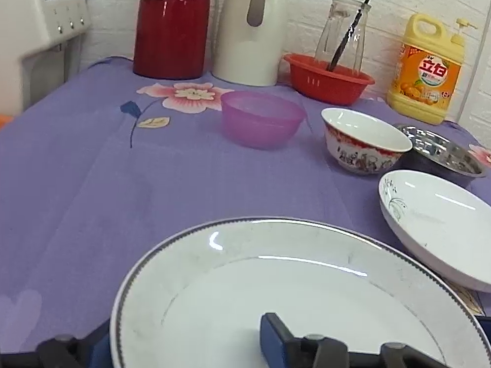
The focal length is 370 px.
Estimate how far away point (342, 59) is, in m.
0.604
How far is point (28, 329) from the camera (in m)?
0.180
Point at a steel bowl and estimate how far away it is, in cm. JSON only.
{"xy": [442, 150], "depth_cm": 43.3}
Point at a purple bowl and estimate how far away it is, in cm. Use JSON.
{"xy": [262, 118], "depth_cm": 37.2}
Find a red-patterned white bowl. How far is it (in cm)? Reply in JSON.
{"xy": [363, 143], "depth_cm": 34.5}
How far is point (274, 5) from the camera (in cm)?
55.2
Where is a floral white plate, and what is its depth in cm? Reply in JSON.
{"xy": [452, 229], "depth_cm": 33.1}
